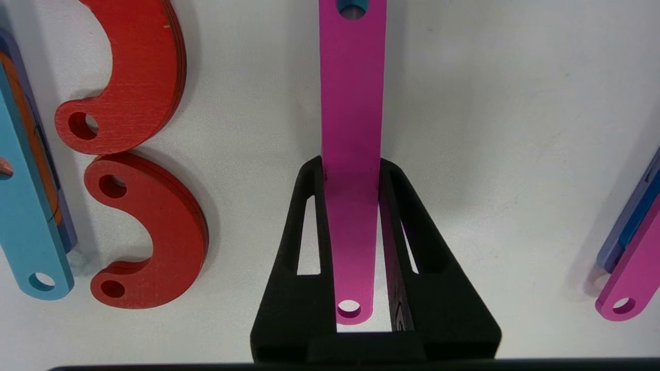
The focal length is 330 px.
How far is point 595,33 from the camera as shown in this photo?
0.110m

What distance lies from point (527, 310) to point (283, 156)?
0.140 m

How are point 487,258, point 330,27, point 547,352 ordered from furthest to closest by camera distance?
point 547,352 > point 487,258 > point 330,27

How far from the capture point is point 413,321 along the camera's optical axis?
68 millimetres

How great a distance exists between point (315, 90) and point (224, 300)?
0.341 feet

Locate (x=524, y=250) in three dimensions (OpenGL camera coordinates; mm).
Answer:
(88, -30, -146)

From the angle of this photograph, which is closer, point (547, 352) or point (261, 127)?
point (261, 127)

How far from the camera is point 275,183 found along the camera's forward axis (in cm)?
13.0

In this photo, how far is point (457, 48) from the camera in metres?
0.111

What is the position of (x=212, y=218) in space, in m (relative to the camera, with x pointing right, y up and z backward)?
(-0.047, -0.014, -0.136)

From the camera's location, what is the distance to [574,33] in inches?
4.34

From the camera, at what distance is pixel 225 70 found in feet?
0.370

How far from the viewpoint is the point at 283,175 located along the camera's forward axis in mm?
129

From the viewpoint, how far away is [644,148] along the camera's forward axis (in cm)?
12.8

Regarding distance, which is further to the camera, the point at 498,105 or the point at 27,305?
the point at 27,305

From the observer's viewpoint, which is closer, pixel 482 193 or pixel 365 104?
pixel 365 104

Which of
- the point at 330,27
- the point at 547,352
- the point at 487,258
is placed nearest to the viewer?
the point at 330,27

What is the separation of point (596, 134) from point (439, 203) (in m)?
0.063

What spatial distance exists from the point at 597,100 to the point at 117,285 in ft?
0.679

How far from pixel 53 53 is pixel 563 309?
0.779 feet

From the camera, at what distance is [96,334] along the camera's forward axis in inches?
6.34

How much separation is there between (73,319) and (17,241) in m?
0.053

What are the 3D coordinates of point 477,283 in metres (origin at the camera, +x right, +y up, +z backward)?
(0.070, -0.046, -0.153)
